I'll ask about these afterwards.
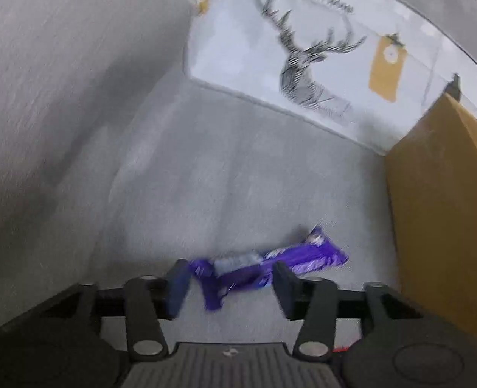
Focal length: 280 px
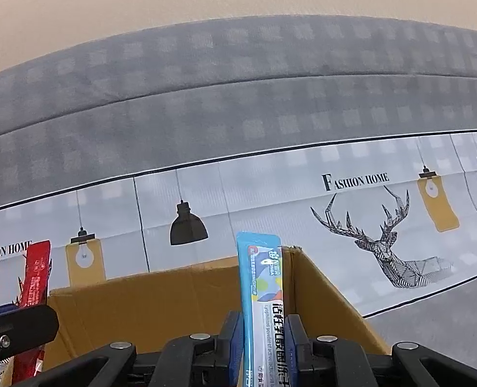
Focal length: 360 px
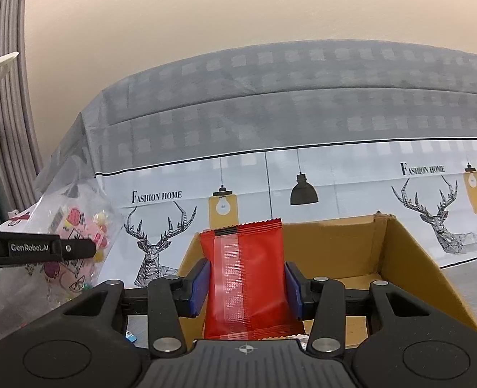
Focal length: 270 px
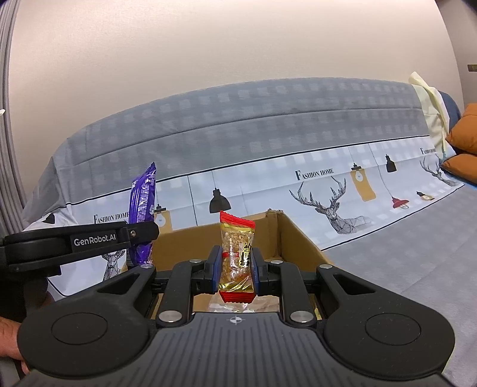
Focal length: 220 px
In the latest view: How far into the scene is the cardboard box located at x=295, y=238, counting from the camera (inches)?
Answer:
14 inches
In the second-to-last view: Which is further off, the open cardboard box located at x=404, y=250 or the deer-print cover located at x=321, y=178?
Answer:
the deer-print cover
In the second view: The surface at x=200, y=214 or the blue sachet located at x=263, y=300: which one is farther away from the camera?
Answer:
the surface at x=200, y=214
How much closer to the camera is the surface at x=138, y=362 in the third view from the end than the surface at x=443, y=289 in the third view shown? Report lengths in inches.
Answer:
5 inches
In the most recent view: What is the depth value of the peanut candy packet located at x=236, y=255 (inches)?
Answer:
5 inches
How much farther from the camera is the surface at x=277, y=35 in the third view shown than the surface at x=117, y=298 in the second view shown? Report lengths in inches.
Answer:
12 inches
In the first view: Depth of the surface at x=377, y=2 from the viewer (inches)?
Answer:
14 inches
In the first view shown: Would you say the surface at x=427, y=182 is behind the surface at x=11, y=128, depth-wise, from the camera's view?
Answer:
yes
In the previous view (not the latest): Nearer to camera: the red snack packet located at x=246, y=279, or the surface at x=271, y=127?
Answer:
the red snack packet located at x=246, y=279
